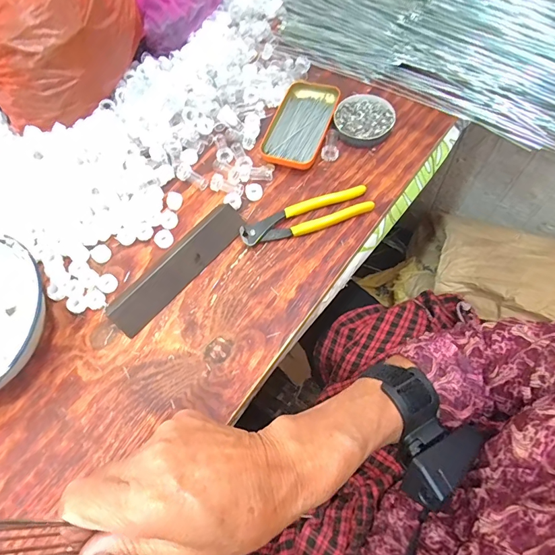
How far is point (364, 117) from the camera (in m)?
0.53
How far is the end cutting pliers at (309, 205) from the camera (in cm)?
48.5
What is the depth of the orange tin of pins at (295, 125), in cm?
54.2
